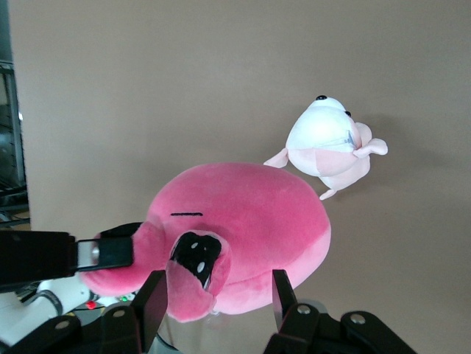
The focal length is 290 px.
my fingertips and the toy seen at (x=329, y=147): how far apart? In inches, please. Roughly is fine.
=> about 11 inches
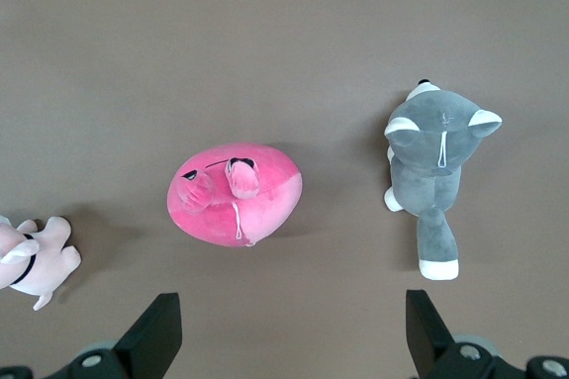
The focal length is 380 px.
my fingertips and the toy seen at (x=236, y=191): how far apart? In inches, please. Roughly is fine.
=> about 12 inches
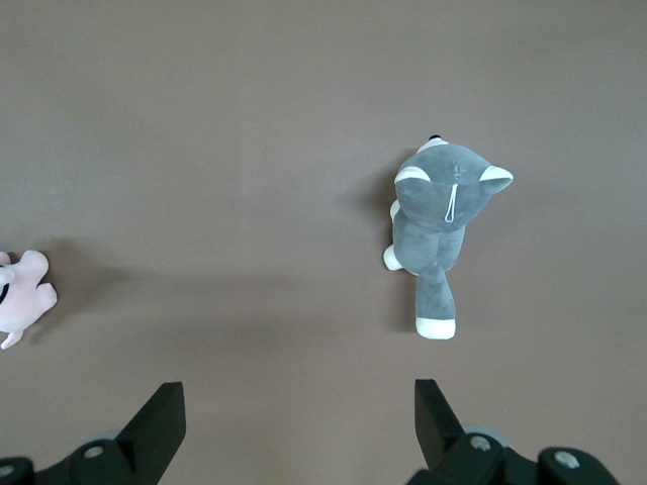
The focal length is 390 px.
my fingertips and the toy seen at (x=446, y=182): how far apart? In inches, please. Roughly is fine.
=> about 14 inches
